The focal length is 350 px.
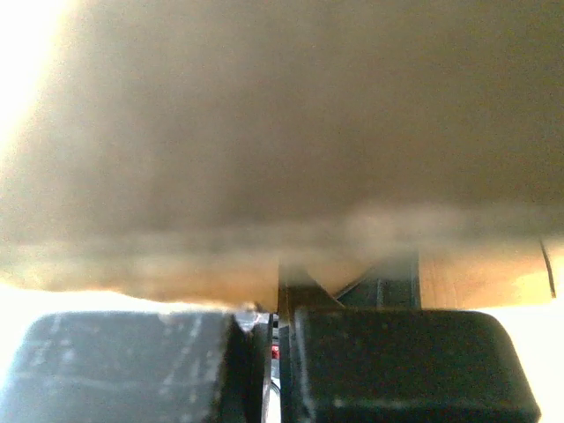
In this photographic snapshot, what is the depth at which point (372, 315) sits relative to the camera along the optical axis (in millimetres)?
35

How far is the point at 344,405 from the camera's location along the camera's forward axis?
2.9 centimetres

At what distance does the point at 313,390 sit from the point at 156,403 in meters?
0.014

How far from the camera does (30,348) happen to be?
3.3 centimetres

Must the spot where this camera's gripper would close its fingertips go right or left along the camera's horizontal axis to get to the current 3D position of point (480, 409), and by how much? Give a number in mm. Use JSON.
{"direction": "right", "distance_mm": 20}

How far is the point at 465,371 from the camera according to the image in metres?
0.031

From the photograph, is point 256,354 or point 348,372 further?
point 256,354

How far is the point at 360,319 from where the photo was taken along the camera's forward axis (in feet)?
0.113

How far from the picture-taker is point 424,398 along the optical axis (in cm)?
3.0

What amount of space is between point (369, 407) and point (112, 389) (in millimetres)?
22

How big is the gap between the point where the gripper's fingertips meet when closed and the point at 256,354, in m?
0.097

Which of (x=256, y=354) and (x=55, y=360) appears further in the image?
(x=256, y=354)

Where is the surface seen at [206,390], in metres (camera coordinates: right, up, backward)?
(-0.007, -0.018, -0.033)

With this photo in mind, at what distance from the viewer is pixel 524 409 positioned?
3.0 centimetres

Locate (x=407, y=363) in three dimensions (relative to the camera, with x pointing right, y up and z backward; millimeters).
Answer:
(11, -14, -31)

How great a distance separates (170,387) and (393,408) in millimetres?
19

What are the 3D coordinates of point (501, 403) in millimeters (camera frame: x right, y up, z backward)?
(19, -17, -29)

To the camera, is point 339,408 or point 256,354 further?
point 256,354

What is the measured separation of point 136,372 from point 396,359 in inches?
0.93

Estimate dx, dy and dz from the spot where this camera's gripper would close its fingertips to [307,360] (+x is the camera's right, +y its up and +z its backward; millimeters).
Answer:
(5, 2, 113)

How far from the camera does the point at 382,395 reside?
3.0 centimetres

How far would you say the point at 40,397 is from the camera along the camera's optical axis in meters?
0.030
